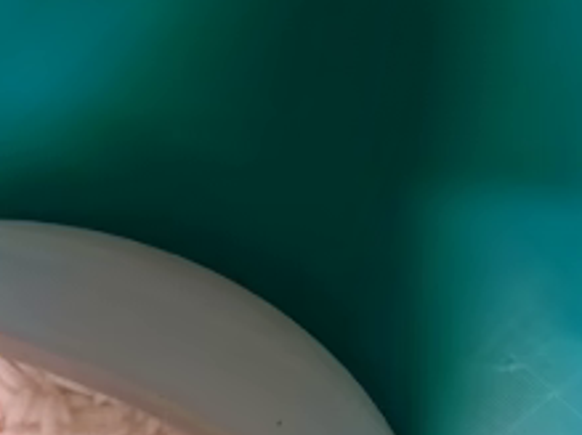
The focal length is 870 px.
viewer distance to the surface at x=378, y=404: 0.119m
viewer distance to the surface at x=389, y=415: 0.120m
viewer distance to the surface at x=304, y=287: 0.115m
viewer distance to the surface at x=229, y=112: 0.109m
